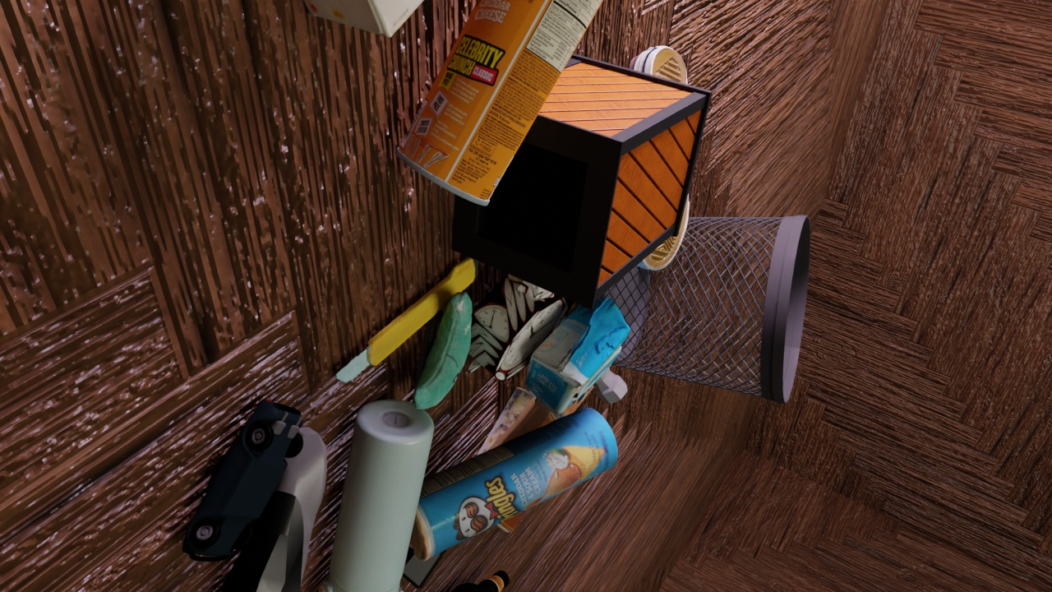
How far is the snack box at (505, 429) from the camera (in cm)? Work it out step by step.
Opposite edges: (543, 406), (501, 529)
Real size across the line of sight: about 16.0 cm
Apparent size = sqrt((543 - 501)^2 + (529 - 406)^2) = 130 px
Focal length: about 750 px
Depth = focal length * real size / apparent size = 750 * 16.0 / 130 = 92.3 cm
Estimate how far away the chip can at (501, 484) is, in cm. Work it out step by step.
Opposite edges: (412, 532), (614, 434)
Real size across the line of sight: about 22.7 cm
Apparent size = sqrt((614 - 412)^2 + (532 - 434)^2) = 225 px
Depth = focal length * real size / apparent size = 750 * 22.7 / 225 = 75.7 cm
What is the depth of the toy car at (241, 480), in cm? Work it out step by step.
Opposite edges: (287, 405), (196, 560)
Real size across the line of sight: about 12.0 cm
Apparent size = sqrt((287 - 196)^2 + (560 - 405)^2) = 180 px
Depth = focal length * real size / apparent size = 750 * 12.0 / 180 = 50.0 cm
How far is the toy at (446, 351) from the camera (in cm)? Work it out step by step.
Opposite edges: (466, 292), (422, 409)
Real size across the line of sight: about 10.8 cm
Apparent size = sqrt((466 - 422)^2 + (409 - 292)^2) = 125 px
Depth = focal length * real size / apparent size = 750 * 10.8 / 125 = 64.8 cm
